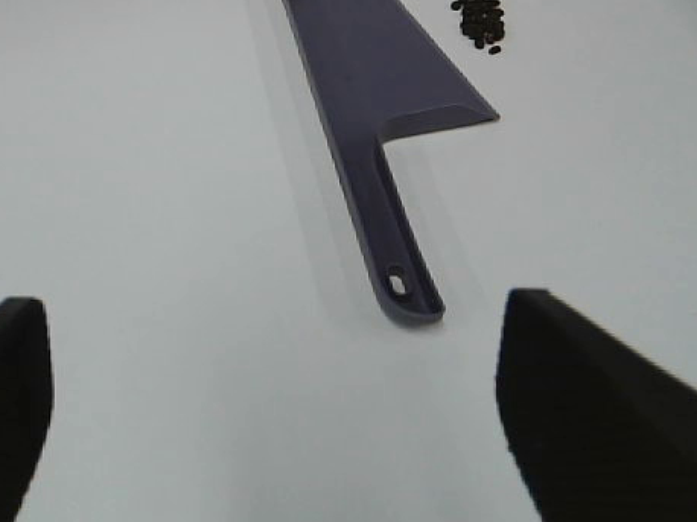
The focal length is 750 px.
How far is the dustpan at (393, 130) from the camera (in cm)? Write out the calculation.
Physical size ≈ 11.1 cm
Opposite edges: (331, 150), (486, 101)
Apparent size = √((486 - 331)² + (150 - 101)²) = 163 px
Depth = focal length × physical size / apparent size = 750 × 11.1 / 163 = 51.1 cm
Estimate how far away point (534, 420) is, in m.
0.11
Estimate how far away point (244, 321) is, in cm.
40.3
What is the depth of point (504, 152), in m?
0.47
